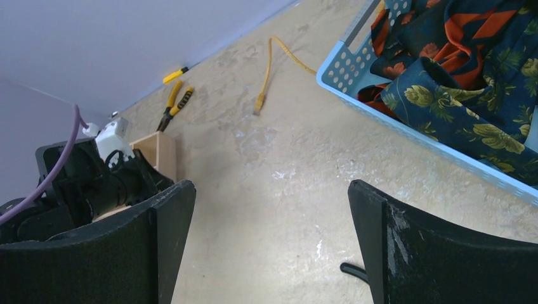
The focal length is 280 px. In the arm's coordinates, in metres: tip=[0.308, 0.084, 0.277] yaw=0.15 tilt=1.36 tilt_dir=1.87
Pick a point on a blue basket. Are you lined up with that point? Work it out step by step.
Blue basket: pixel (344, 76)
Where the gripper would land, going straight down: (393, 237)
Offset right in the image ≈ -0.015 m
Offset up in the image ≈ 0.217 m
Image right, in the arm's axes = (cos(yaw), sin(yaw)) = (cos(0.15), sin(0.15)) = (0.989, 0.149)
Image up, in the arm's axes = (-sin(yaw), cos(yaw)) = (-0.149, 0.989)
Move = offset right × image right + offset up × image up = -0.015 × (0.989, 0.149) + 0.217 × (-0.149, 0.989) = (-0.047, 0.212) m
Target = tip + move = (0.308, 0.084) + (-0.047, 0.212) = (0.261, 0.296) m
Length of the move = √((-0.047)² + 0.212²) = 0.217 m
Lined up (within 0.02 m)? 0.217 ≥ 0.02, so no
